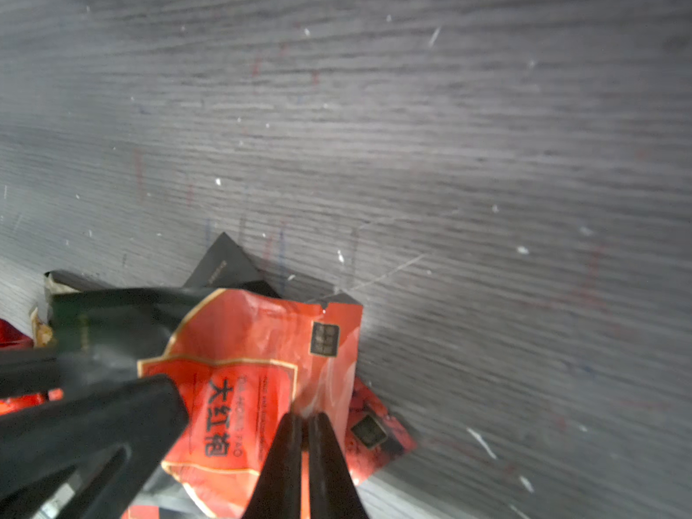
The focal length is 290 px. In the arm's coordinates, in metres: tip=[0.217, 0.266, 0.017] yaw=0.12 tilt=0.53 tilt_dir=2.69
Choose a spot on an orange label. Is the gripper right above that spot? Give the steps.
Orange label: pixel (236, 395)
Going straight down, the gripper lands at: (316, 425)
Error right in the image ≈ -0.023 m
Error up in the image ≈ 0.009 m
Image right, in the arm's axes = (cos(yaw), sin(yaw)) = (cos(0.12), sin(0.12)) = (0.993, 0.120)
Image up, in the arm's axes = (-sin(yaw), cos(yaw)) = (-0.120, 0.993)
Move = error right · image right + error up · image up = -0.023 · (0.993, 0.120) + 0.009 · (-0.120, 0.993) = (-0.024, 0.006) m
New position = tip + move = (0.217, 0.266) + (-0.024, 0.006) = (0.193, 0.272) m
Distance to move = √((-0.024)² + 0.006²) = 0.025 m
Lined up (within 0.02 m)? 0.025 ≥ 0.02, so no
